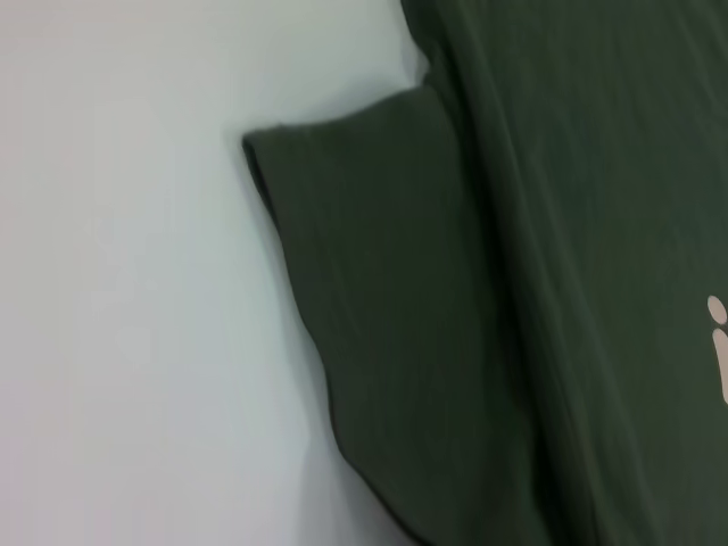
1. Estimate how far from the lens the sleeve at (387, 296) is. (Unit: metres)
0.22 meters
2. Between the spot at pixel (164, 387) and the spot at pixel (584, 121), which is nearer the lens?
the spot at pixel (164, 387)
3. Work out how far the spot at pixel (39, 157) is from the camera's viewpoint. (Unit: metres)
0.18 meters
